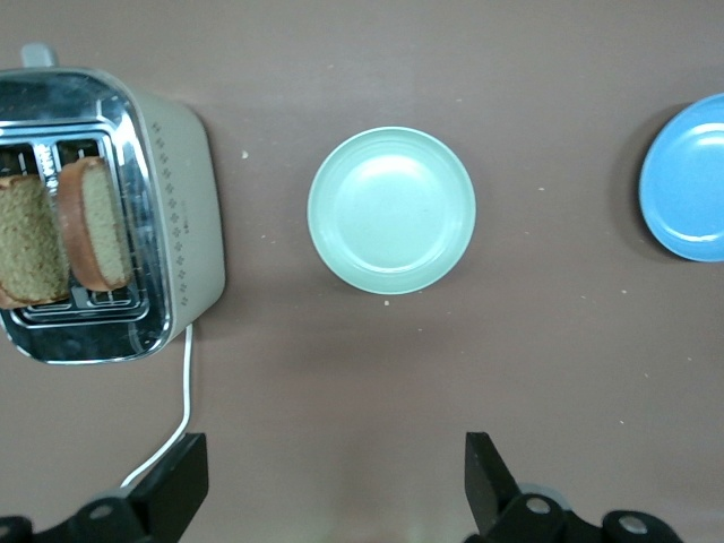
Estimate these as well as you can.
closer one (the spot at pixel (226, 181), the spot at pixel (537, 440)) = The spot at pixel (226, 181)
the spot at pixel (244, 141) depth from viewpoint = 524 mm
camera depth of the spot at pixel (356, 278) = 548 mm
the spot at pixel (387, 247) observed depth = 548 mm
